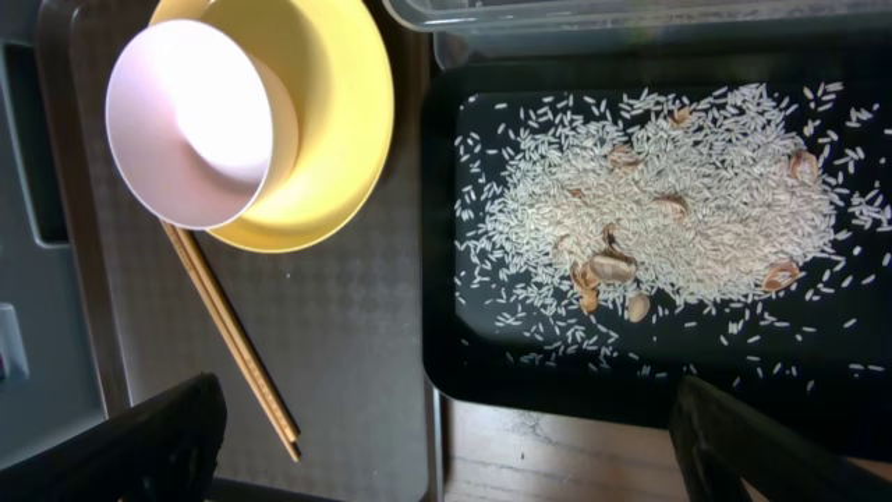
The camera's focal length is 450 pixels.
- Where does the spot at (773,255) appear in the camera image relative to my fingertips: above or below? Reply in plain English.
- The spot at (773,255) appears above the fingertips in the camera image.
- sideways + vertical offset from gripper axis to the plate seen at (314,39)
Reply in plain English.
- The gripper should go 8.1 centimetres left and 7.3 centimetres up.
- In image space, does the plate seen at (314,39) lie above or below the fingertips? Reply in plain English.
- The plate seen at (314,39) appears above the fingertips in the photo.
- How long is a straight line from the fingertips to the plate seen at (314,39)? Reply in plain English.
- Around 26.2 centimetres to the plate seen at (314,39).
